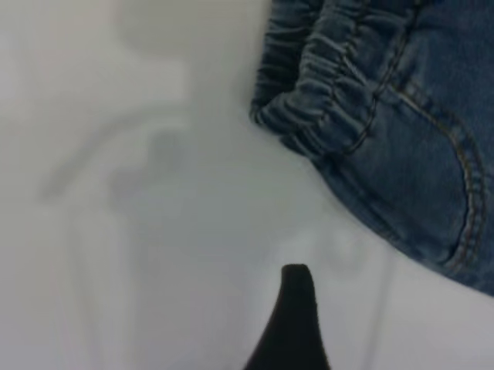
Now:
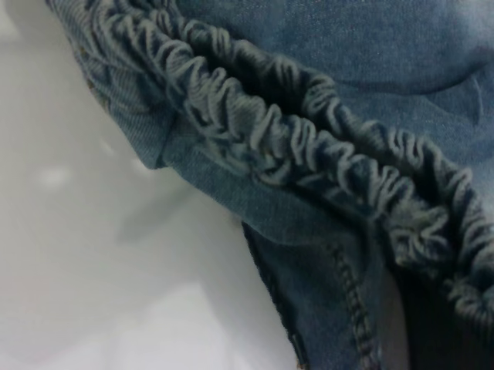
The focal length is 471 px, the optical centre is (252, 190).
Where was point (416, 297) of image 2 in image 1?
on the gripper
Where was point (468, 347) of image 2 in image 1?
on the gripper
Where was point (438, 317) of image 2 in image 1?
on the gripper
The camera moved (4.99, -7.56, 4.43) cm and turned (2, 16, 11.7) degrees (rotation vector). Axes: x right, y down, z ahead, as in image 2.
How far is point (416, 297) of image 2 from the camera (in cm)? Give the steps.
In image 1: it moves with the camera, so can't triangulate
Depth ≈ 10.7 cm
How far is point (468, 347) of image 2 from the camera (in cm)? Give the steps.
In image 1: it moves with the camera, so can't triangulate
Depth ≈ 9.1 cm
